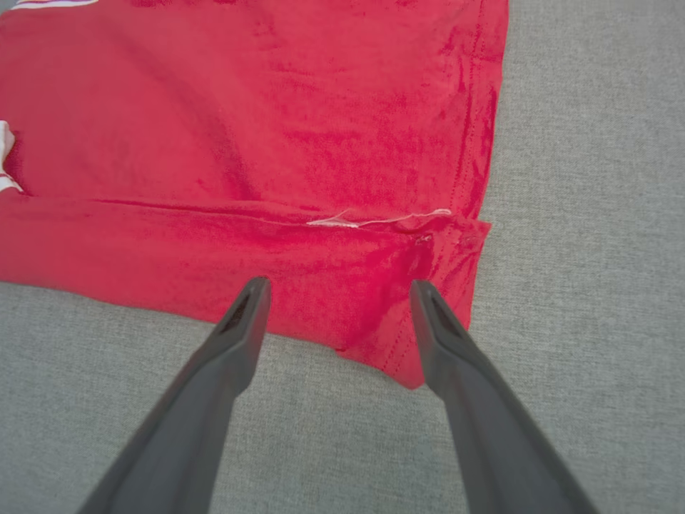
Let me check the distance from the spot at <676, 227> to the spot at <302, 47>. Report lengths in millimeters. I'd say 241 millimeters.
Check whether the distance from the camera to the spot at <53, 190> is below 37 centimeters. Yep.
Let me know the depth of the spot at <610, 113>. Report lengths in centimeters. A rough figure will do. That's 20 centimeters.
